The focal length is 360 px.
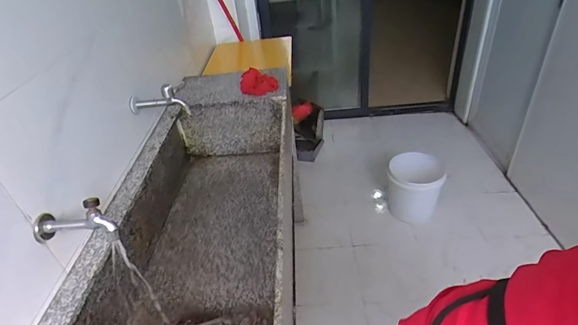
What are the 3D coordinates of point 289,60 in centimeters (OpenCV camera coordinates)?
(0.1, -53.6, 188.6)

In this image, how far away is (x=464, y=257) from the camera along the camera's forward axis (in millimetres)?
1711

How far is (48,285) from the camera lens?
1.990 feet

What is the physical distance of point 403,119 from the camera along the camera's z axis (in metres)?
2.434

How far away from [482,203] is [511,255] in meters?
0.265

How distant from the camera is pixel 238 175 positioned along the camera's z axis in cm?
121.4

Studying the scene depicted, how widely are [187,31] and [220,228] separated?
3.899 feet

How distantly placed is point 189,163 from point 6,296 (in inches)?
31.48

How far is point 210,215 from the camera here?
3.486 ft

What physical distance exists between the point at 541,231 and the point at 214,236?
1.506 meters

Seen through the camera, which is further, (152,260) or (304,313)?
(304,313)

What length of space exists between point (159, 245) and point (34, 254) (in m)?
0.432

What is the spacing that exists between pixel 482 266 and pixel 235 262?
1.327 metres

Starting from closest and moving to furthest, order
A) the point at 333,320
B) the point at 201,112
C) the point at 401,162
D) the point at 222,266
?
the point at 222,266, the point at 201,112, the point at 333,320, the point at 401,162

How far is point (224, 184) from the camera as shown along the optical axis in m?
1.175

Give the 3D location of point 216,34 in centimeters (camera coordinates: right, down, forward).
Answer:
(-38.6, -68.3, 190.7)

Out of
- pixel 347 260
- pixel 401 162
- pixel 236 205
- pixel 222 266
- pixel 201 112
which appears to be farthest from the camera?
pixel 401 162

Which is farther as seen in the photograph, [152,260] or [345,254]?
[345,254]

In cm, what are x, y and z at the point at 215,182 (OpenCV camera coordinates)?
(-24.4, 6.6, 118.5)

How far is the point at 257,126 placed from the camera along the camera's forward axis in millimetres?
1226

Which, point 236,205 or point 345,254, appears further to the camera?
point 345,254

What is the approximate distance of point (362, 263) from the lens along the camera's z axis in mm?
1582

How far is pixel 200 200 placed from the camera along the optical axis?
112.6 cm
